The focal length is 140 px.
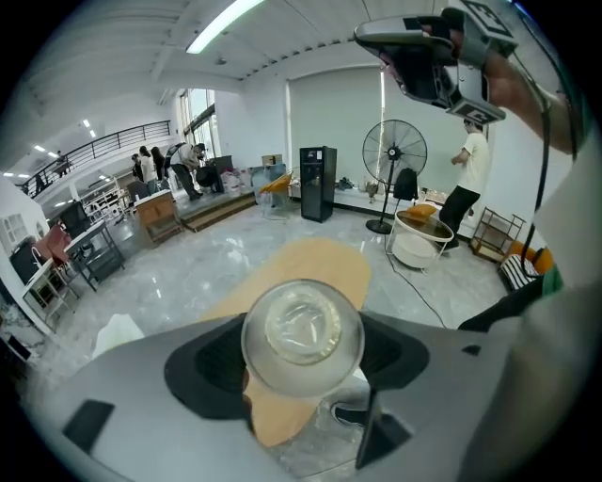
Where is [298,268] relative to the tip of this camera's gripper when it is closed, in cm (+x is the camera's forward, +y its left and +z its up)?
(60.3, 1.2, -8.6)

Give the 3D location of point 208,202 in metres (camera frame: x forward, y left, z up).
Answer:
(2.871, 2.081, 0.881)

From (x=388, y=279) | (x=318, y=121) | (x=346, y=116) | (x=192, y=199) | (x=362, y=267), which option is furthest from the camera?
(x=192, y=199)

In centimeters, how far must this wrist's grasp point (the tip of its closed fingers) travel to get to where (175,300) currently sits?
160.6

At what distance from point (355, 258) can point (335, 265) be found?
13.7 cm

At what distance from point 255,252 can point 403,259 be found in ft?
5.498

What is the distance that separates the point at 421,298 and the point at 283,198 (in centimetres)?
291.7

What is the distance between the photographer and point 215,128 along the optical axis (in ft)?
12.254

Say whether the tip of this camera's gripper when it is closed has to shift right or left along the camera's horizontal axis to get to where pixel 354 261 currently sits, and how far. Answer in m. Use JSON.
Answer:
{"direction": "right", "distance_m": 0.293}

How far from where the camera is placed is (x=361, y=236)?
187.0 centimetres

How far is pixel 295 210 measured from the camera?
277.2cm

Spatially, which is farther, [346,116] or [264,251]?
[346,116]

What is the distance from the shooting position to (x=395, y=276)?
1.237m

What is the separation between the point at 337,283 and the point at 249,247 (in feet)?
4.616

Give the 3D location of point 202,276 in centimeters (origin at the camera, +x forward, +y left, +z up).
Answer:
(133.1, 103.6, -37.6)

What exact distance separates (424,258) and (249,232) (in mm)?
2245

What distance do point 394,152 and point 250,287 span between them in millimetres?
2010

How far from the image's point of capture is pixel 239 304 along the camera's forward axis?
540 mm

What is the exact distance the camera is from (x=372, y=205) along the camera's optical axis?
237.8 centimetres

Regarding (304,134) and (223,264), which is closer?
(223,264)

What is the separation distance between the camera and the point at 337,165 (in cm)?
252.9

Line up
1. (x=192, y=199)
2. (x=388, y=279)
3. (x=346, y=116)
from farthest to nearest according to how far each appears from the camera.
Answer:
1. (x=192, y=199)
2. (x=346, y=116)
3. (x=388, y=279)

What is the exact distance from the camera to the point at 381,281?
1212mm

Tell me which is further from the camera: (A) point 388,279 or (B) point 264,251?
(B) point 264,251

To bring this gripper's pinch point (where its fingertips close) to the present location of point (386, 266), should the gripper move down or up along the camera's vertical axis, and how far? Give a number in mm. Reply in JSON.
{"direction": "down", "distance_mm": 219}

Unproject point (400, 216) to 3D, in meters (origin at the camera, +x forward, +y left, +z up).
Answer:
(1.313, -1.070, 0.269)

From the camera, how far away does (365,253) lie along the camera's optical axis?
1566mm
